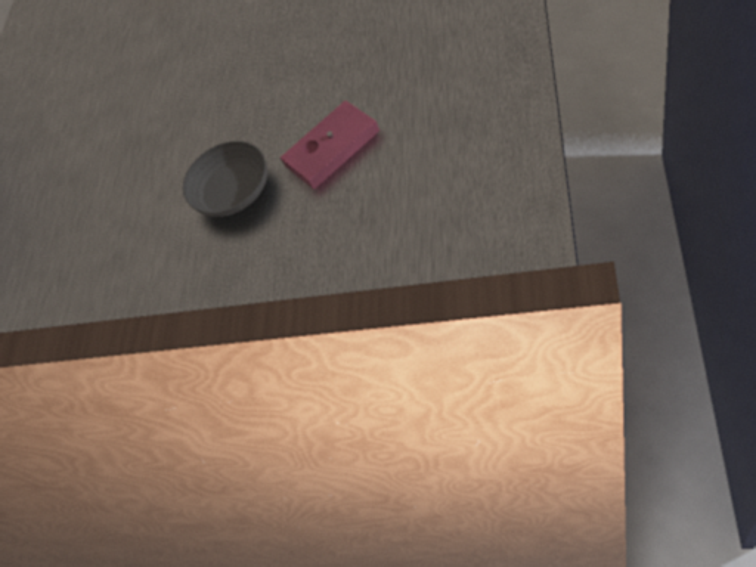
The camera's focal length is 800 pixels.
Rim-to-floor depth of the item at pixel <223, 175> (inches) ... 0.9 inches
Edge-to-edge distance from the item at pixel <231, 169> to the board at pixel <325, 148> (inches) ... 0.7 inches
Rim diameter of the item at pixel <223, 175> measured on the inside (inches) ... 4.5 inches
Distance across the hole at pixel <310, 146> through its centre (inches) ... 0.9 inches
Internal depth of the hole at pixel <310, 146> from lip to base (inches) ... 0.3 inches
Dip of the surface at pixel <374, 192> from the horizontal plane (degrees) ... 0°
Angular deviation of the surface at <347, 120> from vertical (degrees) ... 90°
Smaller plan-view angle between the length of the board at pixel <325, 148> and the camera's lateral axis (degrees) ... 42°
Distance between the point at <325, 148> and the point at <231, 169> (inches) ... 5.5 inches
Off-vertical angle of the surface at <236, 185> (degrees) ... 90°
